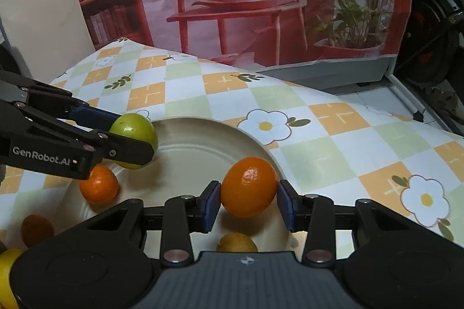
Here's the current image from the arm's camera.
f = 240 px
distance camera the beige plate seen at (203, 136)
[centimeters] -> 22.6 cm
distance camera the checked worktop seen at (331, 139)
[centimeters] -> 23.8 cm
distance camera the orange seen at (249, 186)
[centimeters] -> 13.8 cm
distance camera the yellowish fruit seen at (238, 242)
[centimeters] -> 14.1 cm
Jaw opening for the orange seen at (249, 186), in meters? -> 0.039 m
